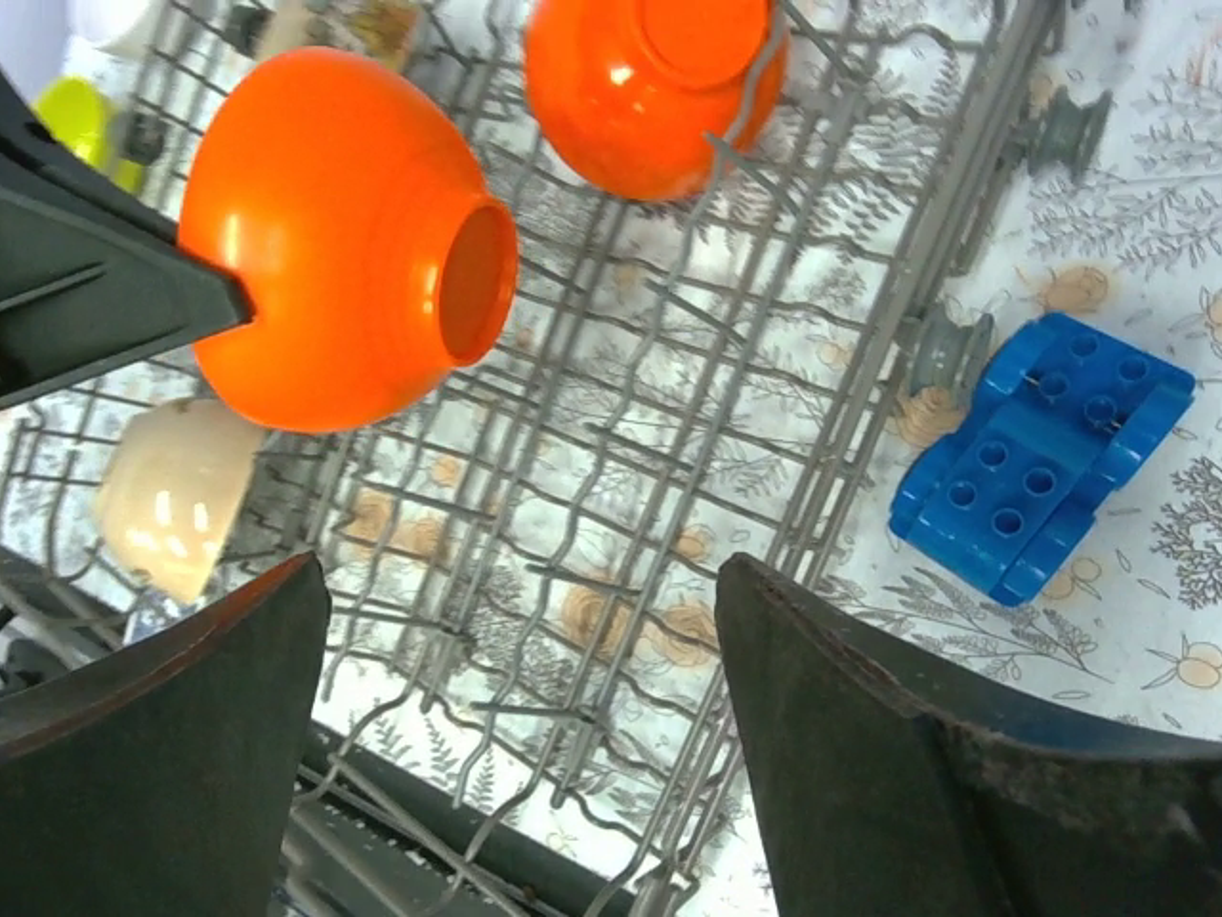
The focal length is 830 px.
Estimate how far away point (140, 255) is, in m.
0.20
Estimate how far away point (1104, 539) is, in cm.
28.5
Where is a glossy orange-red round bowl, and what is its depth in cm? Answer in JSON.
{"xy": [636, 62], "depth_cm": 30.3}
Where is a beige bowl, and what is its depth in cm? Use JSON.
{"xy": [174, 486], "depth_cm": 40.6}
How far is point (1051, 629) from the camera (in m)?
0.29
